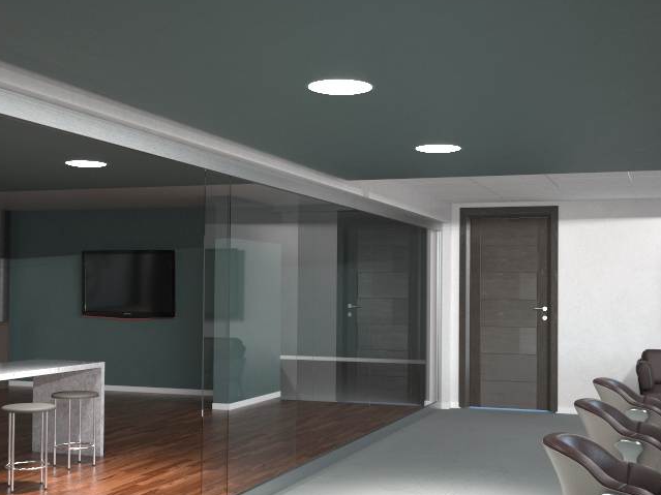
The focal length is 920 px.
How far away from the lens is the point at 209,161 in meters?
4.84

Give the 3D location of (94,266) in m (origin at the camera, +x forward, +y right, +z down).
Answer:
(11.27, -2.88, 0.23)

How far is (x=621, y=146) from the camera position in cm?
488

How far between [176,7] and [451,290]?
7.52 metres

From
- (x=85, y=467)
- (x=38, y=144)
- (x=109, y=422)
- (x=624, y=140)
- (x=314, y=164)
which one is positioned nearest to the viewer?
(x=624, y=140)

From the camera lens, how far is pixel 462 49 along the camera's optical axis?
9.74 ft

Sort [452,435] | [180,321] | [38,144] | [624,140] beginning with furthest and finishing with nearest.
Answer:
[180,321] → [452,435] → [38,144] → [624,140]

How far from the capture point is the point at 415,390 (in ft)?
28.7

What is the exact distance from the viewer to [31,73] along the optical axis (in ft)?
11.2

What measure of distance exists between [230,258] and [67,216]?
7.03 m

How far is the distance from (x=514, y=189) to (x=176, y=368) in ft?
15.6

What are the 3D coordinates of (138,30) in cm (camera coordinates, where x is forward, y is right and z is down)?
(281, -58, -66)

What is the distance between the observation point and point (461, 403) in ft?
31.8

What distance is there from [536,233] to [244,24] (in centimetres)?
727

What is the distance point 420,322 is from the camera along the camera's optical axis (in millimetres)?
8942

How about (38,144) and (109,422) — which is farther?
(109,422)

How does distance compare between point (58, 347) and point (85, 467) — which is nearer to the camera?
point (85, 467)

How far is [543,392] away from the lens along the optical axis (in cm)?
946

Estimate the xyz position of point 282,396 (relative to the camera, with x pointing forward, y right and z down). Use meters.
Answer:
(5.76, -0.30, 0.94)

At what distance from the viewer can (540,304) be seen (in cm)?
952

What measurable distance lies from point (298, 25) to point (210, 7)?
0.28 meters

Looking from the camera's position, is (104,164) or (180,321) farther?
(180,321)

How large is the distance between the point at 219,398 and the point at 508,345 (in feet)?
17.3
